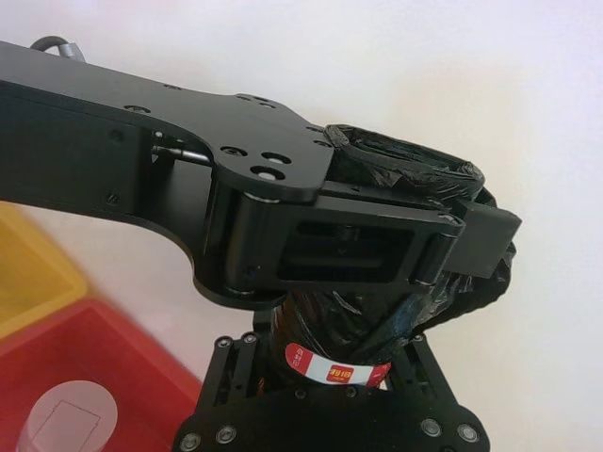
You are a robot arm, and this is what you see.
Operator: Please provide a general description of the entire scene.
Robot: A black mechanical arm extends in from the left over a pale surface, next to crinkled black plastic that bears a small coloured label. Parts of a yellow container and a red container are visible at the lower left, with a pale round-topped object over the red one. Dark gripper hardware fastened with screws occupies the bottom edge of the view.
Operator: From the camera, how far is the red-and-white label at 334,370?
Robot: about 0.116 meters
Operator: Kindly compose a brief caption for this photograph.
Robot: A black robotic arm works with dark plastic above a pale surface beside brightly coloured containers.
Operator: i need the depth for the surface at 241,79
Robot: about 0.235 meters
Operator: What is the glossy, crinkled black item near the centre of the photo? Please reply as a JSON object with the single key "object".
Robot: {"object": "black plastic bag"}
Operator: What's the depth of the surface at 300,43 in this frame?
Robot: about 0.217 meters
Operator: How far is the surface at 476,411 from the surface at 579,150?
Robot: about 0.174 meters
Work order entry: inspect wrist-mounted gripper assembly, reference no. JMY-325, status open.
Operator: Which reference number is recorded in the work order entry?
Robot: The recorded reference number is JMY-325.
